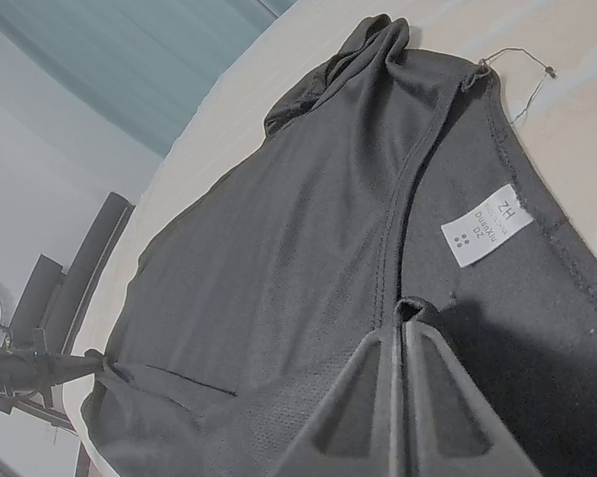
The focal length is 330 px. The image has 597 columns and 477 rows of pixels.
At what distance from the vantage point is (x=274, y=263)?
8.72 inches

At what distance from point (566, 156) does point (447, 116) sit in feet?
0.22

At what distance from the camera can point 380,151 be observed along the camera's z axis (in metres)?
0.18

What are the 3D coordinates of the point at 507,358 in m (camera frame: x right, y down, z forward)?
(0.061, 0.041, 0.089)

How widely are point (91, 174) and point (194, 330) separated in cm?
258.8

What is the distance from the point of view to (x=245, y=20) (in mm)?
1524

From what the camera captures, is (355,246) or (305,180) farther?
(305,180)

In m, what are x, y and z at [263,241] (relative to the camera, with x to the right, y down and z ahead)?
(-0.025, 0.003, 0.246)

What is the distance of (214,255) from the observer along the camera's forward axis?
31.3 centimetres

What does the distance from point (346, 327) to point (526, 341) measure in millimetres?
75

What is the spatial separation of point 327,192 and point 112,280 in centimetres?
81.2

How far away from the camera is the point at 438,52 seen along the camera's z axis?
0.559ft

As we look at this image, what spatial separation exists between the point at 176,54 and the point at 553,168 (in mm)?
2191

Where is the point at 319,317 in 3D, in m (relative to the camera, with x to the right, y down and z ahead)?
(0.009, 0.038, 0.164)

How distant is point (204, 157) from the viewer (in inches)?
24.26

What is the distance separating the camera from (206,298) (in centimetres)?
28.5

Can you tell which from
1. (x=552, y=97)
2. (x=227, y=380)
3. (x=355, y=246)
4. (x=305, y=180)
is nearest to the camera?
(x=552, y=97)

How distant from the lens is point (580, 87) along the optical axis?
0.09 meters

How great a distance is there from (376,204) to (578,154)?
10.0 centimetres

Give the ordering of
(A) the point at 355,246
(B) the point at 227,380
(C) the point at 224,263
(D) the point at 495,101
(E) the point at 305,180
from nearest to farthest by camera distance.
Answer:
(D) the point at 495,101
(A) the point at 355,246
(B) the point at 227,380
(E) the point at 305,180
(C) the point at 224,263

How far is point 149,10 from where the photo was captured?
1.58 meters

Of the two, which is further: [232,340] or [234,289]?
[234,289]

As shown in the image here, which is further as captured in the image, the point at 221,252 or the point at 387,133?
the point at 221,252
